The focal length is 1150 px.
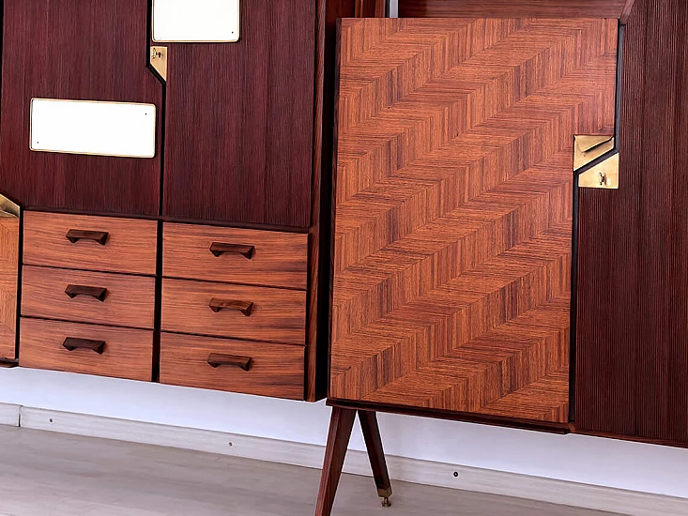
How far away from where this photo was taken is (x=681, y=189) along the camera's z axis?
100 inches

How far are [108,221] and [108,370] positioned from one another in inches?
15.7

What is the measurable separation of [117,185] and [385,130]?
0.75 m

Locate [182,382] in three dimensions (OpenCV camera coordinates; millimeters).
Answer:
(-424, 327, 3021)

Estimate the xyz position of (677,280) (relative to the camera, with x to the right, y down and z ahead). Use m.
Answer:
(0.74, 0.05, 2.57)

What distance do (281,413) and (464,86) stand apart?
1380 mm

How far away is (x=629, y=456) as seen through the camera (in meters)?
3.26

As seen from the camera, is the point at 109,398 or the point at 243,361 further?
the point at 109,398

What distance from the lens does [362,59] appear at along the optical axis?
2808mm

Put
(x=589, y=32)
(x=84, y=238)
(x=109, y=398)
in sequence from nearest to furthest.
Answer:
1. (x=589, y=32)
2. (x=84, y=238)
3. (x=109, y=398)

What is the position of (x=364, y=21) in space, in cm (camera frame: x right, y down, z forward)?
(5, -58, 279)

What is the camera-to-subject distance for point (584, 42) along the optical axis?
261cm

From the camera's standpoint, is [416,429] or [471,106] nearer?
[471,106]

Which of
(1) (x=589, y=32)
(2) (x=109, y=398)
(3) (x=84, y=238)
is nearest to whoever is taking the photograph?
(1) (x=589, y=32)

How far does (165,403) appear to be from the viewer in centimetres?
382

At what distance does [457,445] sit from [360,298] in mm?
820

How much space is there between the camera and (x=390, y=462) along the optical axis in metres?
3.52

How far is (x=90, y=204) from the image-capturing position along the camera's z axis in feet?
10.1

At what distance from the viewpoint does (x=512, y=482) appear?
3.38 m

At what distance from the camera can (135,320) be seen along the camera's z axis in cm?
304

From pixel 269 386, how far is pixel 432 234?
1.90 feet

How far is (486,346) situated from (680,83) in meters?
0.75
